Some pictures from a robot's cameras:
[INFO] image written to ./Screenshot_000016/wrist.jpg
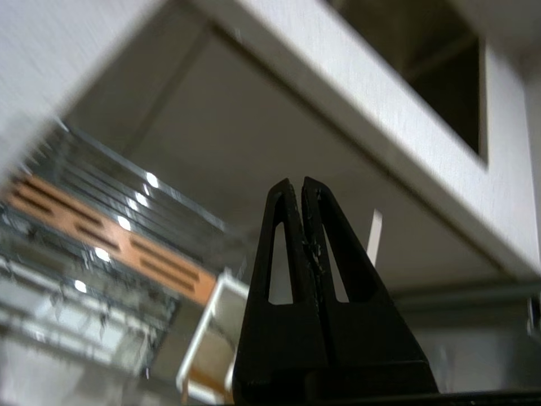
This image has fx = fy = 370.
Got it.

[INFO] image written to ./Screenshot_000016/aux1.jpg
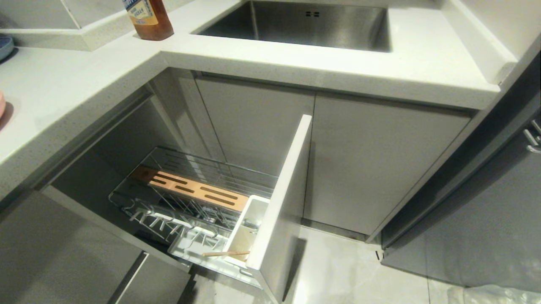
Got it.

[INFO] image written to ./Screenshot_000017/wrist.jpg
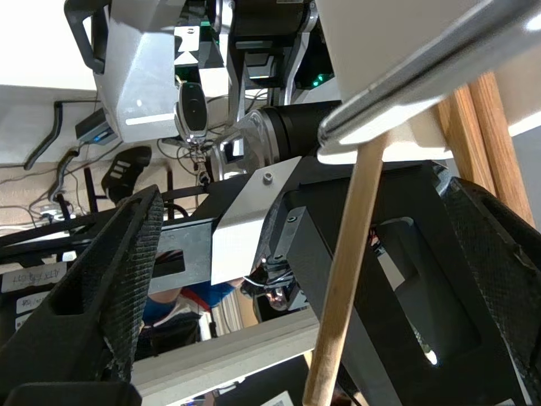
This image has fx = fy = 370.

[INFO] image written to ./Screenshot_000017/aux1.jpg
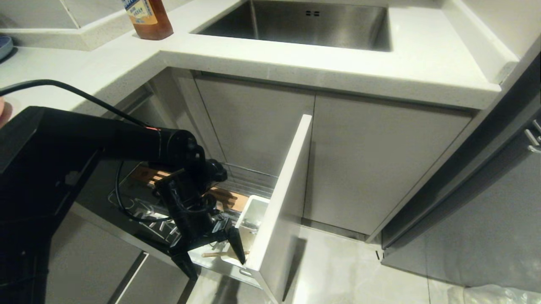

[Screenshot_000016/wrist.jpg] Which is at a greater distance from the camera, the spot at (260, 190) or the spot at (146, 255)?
The more distant is the spot at (260, 190).
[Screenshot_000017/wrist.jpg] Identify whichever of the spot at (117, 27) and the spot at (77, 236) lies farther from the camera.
The spot at (117, 27) is deeper.
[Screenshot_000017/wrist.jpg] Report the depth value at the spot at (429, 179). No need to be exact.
Around 40 centimetres.
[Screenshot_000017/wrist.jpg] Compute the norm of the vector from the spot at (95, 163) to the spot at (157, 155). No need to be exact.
Estimated: 22 centimetres.
